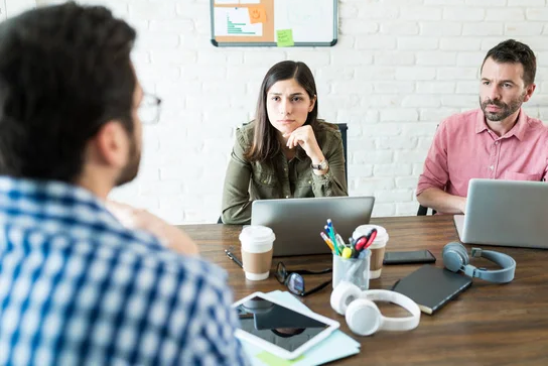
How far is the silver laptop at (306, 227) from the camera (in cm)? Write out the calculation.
Opposite edges: (250, 223), (370, 218)
Real size across the view ≈ 30.6 cm
Apparent size = √((370 - 250)² + (223 - 218)²) = 120 px
Focal length ≈ 490 px
Depth = focal length · real size / apparent size = 490 · 30.6 / 120 = 125.0 cm
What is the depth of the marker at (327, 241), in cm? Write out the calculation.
Opposite edges: (321, 231), (335, 252)
Real size across the view ≈ 5.6 cm
Apparent size = √((335 - 321)² + (252 - 231)²) = 25 px
Depth = focal length · real size / apparent size = 490 · 5.6 / 25 = 109.8 cm
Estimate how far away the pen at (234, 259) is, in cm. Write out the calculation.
Opposite edges: (224, 250), (242, 266)
Real size across the view ≈ 6.3 cm
Apparent size = √((242 - 224)² + (266 - 250)²) = 24 px
Depth = focal length · real size / apparent size = 490 · 6.3 / 24 = 128.6 cm
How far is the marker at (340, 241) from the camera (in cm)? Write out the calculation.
Opposite edges: (336, 233), (344, 248)
Real size across the view ≈ 3.7 cm
Apparent size = √((344 - 336)² + (248 - 233)²) = 17 px
Depth = focal length · real size / apparent size = 490 · 3.7 / 17 = 106.6 cm
